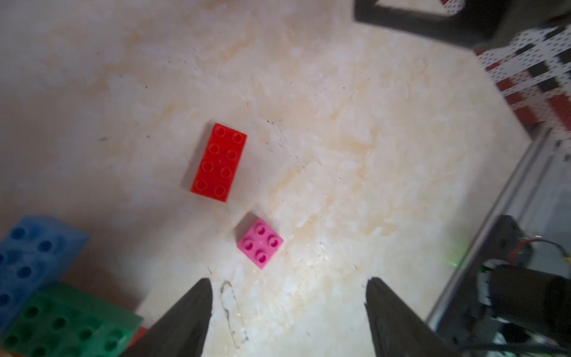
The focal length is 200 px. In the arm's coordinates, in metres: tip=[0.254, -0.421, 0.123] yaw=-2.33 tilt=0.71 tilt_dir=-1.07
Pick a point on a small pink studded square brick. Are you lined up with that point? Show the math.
Small pink studded square brick: at (260, 242)
Going straight down, the gripper lands at: (263, 257)
Error right in the picture ≈ -0.002 m
Error up in the picture ≈ 0.012 m
Picture right, in the arm's axes = (cos(yaw), sin(yaw)) = (cos(-2.33), sin(-2.33)) = (-0.688, -0.725)
Picture up, in the arm's axes = (-sin(yaw), cos(yaw)) = (0.725, -0.688)
Move = error right × picture right + error up × picture up = -0.002 × (-0.688, -0.725) + 0.012 × (0.725, -0.688) = (0.010, -0.007) m
New position = tip + move = (0.254, -0.421) + (0.010, -0.007) = (0.264, -0.428) m
Distance to move = √(0.010² + (-0.007)²) = 0.012 m
Lined up (within 0.02 m)? 0.012 < 0.02, so yes
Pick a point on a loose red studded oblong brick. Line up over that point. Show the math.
Loose red studded oblong brick: at (219, 162)
Going straight down, the gripper lands at: (263, 257)
Error right in the picture ≈ -0.043 m
Error up in the picture ≈ 0.079 m
Picture right, in the arm's axes = (cos(yaw), sin(yaw)) = (cos(-2.33), sin(-2.33)) = (-0.688, -0.725)
Picture up, in the arm's axes = (-sin(yaw), cos(yaw)) = (0.725, -0.688)
Move = error right × picture right + error up × picture up = -0.043 × (-0.688, -0.725) + 0.079 × (0.725, -0.688) = (0.087, -0.023) m
New position = tip + move = (0.254, -0.421) + (0.087, -0.023) = (0.341, -0.444) m
Distance to move = √(0.087² + (-0.023)²) = 0.090 m
Lined up before the move (within 0.02 m)? 0.090 ≥ 0.02, so no
